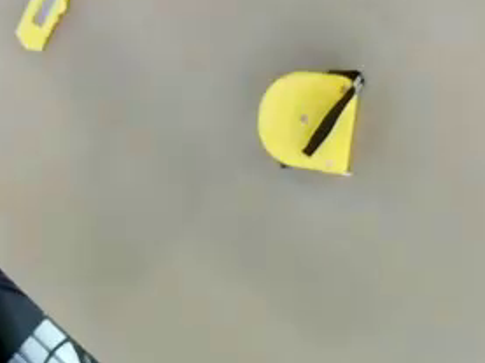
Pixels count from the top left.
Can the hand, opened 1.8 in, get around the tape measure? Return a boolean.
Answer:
false
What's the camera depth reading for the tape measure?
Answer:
Roughly 14.7 in.
